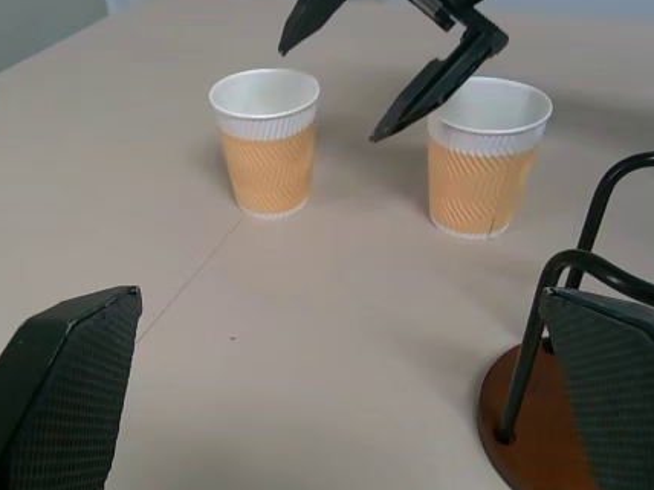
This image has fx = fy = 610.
farther from lens, the spot at [8, 72] or the spot at [123, 269]: the spot at [8, 72]
the spot at [66, 393] depth value: 70 millimetres
farther from lens, the spot at [384, 251] or the spot at [427, 356]: the spot at [384, 251]
straight-line distance the spot at [243, 267] to the spot at [427, 356]: 128 millimetres
